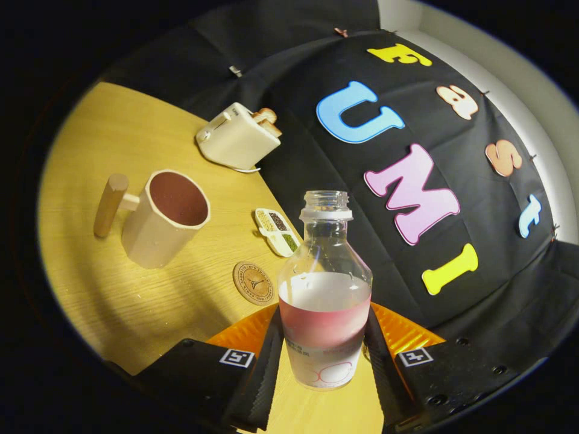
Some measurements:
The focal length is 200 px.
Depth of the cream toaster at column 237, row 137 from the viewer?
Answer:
429 mm or so.
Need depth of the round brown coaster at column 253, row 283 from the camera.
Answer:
Maybe 294 mm.
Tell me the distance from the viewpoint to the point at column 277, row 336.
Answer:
Roughly 101 mm.
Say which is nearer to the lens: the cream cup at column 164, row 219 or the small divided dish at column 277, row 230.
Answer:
Should be the cream cup.
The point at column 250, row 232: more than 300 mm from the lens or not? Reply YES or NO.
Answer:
YES
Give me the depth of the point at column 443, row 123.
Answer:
556 mm from the camera.
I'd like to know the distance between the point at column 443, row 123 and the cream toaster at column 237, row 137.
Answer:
Around 804 mm.
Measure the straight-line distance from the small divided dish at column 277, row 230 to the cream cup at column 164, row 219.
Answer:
It comes to 359 mm.
